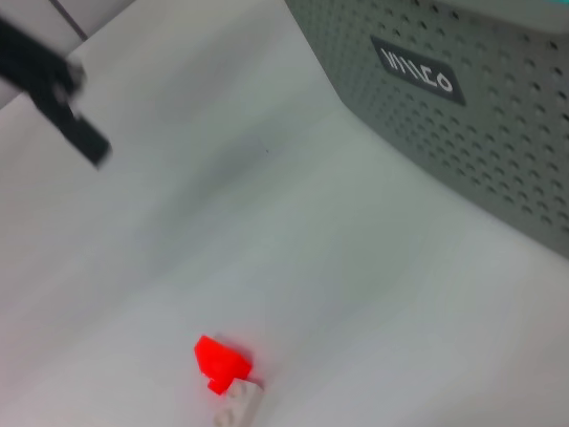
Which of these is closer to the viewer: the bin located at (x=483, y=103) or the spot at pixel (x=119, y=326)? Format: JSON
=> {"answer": "bin located at (x=483, y=103)"}
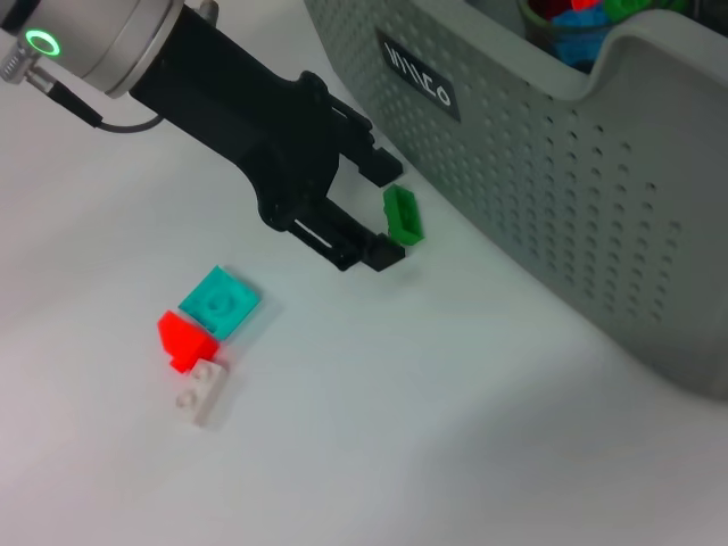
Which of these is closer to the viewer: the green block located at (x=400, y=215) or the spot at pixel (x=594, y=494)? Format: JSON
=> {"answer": "spot at pixel (x=594, y=494)"}
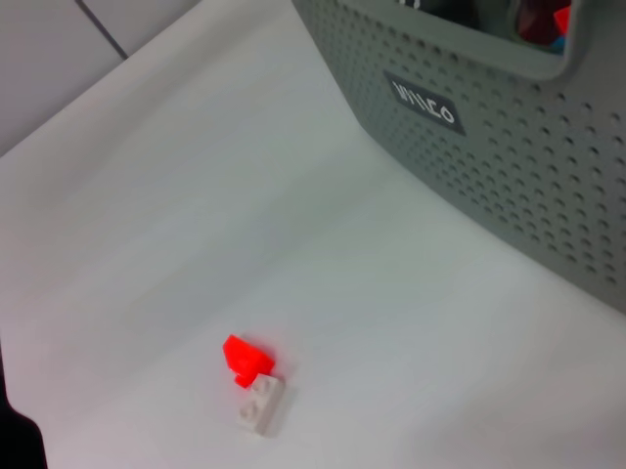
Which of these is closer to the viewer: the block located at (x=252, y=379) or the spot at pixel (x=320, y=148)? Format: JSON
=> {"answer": "block located at (x=252, y=379)"}
